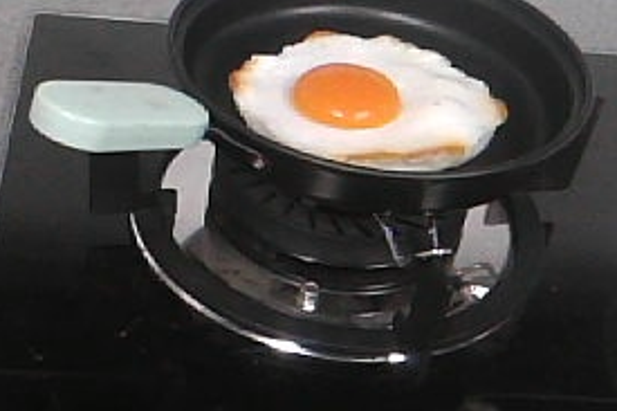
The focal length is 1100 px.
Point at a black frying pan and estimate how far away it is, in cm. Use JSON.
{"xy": [252, 7], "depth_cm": 47.5}
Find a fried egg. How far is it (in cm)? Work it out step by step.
Pixel: (380, 102)
Edges: (233, 74), (500, 124)
Size in pixels = sqrt((500 - 233)^2 + (124 - 74)^2) = 272 px
Physical size: about 10.5 cm
Depth = focal length * physical size / size in pixels = 1100 * 10.5 / 272 = 42.5 cm
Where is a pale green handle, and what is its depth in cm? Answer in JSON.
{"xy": [97, 117], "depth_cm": 32.7}
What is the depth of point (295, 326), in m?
0.417
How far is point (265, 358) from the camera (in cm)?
41.7
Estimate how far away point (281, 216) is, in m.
0.427
